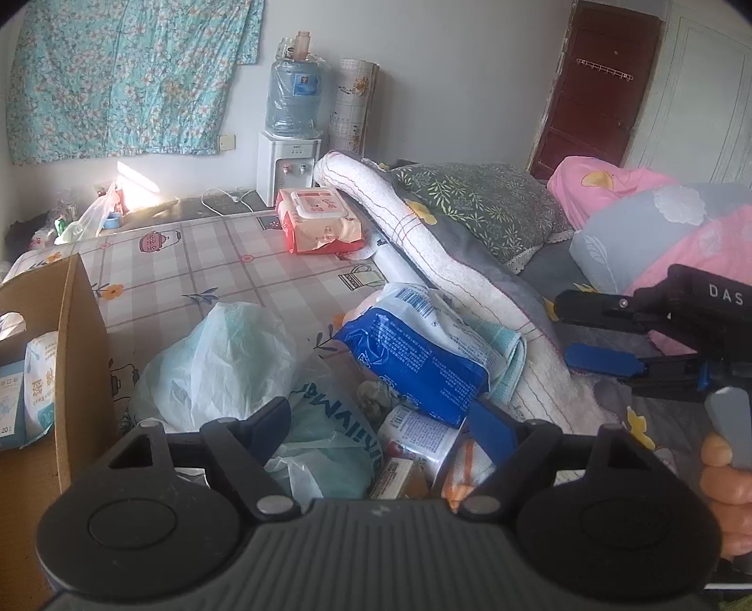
If the robot grabbed at the view's centre and missed the pink cloth at (586, 185), on which side of the pink cloth at (586, 185) did that attempt land, left or right?
(a) left
(b) right
(a)

Which way should a virtual pan shift the view, left or right, so that the pink cloth at (586, 185) drifts toward the edge?
(a) left
(b) right
(a)

